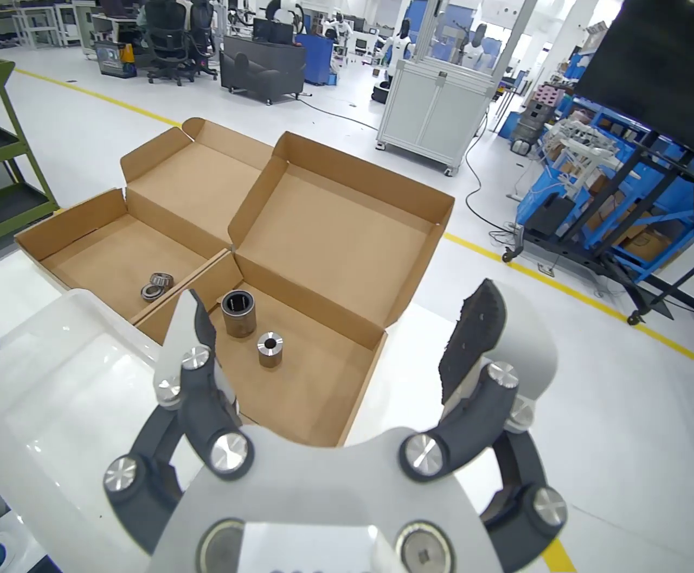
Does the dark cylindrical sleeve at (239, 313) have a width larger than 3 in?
Nope
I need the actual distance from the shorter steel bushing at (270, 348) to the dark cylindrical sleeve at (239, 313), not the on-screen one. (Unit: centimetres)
Around 7.1 cm
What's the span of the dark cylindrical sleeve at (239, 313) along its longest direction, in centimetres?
Around 8.1 cm
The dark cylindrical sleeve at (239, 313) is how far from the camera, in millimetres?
Around 388 mm
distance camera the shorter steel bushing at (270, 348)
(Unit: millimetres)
Around 402 mm
